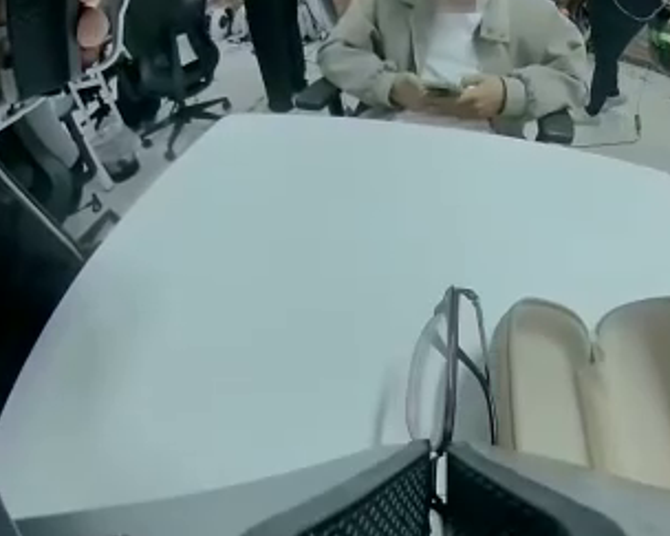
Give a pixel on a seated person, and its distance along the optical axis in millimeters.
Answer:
(450, 40), 704 millimeters

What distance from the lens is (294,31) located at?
2.095 metres

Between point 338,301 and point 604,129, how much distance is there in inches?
108.95

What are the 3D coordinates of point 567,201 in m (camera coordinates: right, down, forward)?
(0.222, -0.070, 0.270)

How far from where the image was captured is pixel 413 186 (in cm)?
31.0

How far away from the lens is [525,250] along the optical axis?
240mm

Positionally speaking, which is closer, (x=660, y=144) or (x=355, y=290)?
(x=355, y=290)

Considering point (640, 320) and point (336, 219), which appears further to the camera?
point (336, 219)

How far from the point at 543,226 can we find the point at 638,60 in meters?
5.123

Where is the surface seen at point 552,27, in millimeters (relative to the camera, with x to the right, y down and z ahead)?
(487, -616, 607)

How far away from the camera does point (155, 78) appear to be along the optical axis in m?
2.025

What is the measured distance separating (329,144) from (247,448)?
1.029 feet

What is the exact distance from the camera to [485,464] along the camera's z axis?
0.077 meters

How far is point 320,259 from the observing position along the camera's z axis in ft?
0.871

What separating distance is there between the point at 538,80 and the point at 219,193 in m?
0.707

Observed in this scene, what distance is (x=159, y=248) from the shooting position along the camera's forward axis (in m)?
0.303

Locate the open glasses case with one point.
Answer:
(653,393)

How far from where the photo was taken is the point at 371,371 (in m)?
0.199

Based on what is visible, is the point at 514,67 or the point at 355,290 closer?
the point at 355,290
